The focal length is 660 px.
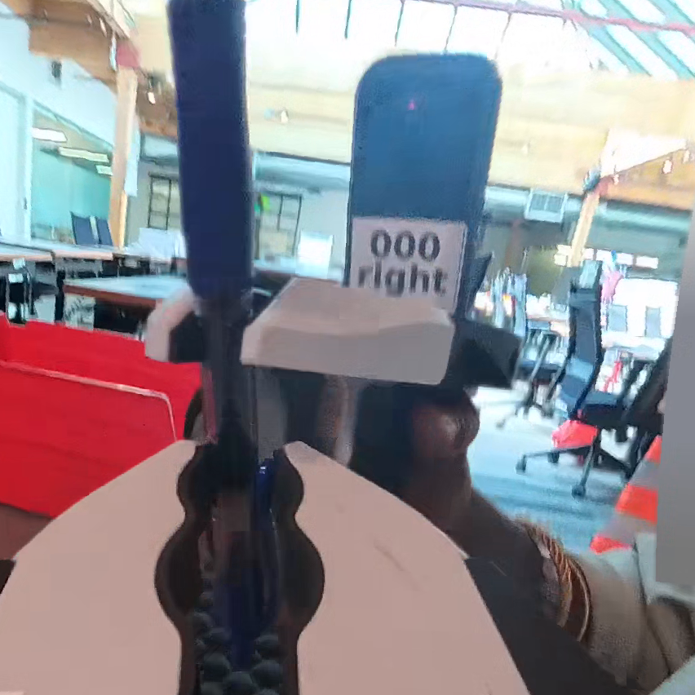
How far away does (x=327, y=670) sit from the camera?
0.071m

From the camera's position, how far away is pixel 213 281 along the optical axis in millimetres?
110

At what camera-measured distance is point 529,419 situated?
4985mm

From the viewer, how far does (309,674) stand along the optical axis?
7.0 cm

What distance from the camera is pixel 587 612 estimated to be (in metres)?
0.294

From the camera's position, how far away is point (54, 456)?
39.6 cm

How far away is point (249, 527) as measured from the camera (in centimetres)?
12.4
